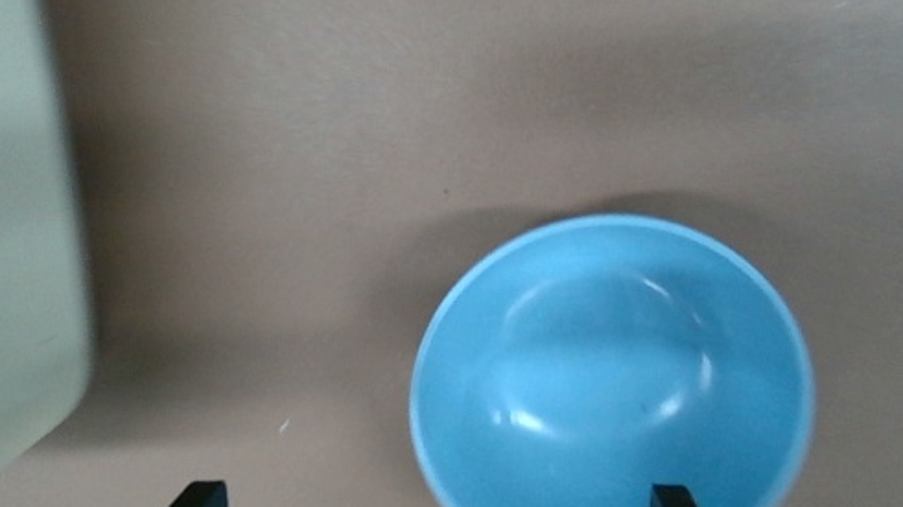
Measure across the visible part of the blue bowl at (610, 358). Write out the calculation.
Physical span ~ 13.4 cm
Edges: (425, 472), (794, 324)
Apparent span = sqrt((794 - 425)**2 + (472 - 324)**2) = 398 px
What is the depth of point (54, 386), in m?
0.258
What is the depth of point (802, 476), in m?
0.295
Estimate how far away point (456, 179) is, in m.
0.270
